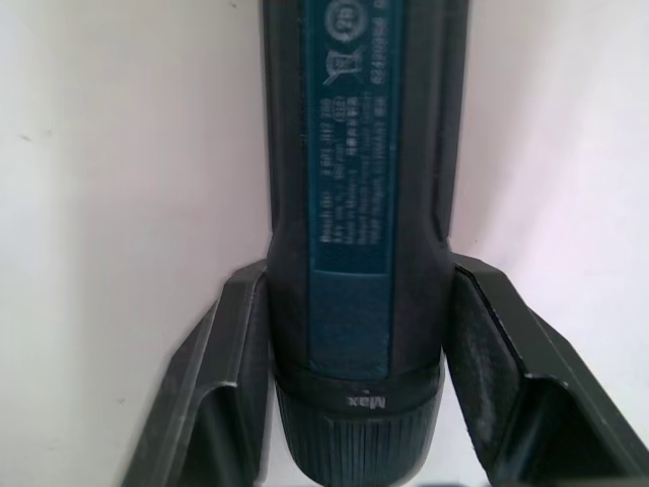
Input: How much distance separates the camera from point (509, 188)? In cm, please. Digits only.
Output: 10.1
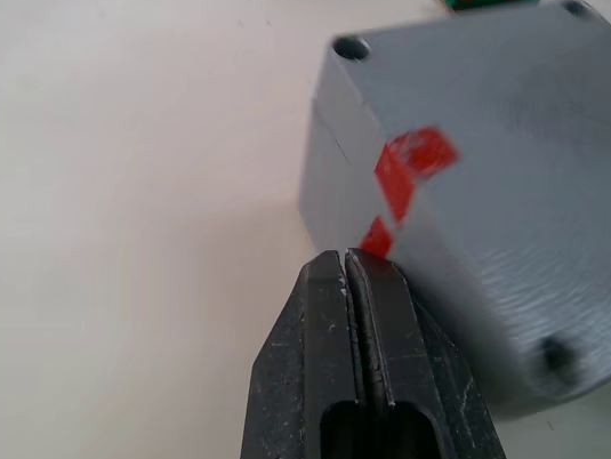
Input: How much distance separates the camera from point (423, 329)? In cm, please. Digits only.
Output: 6.5
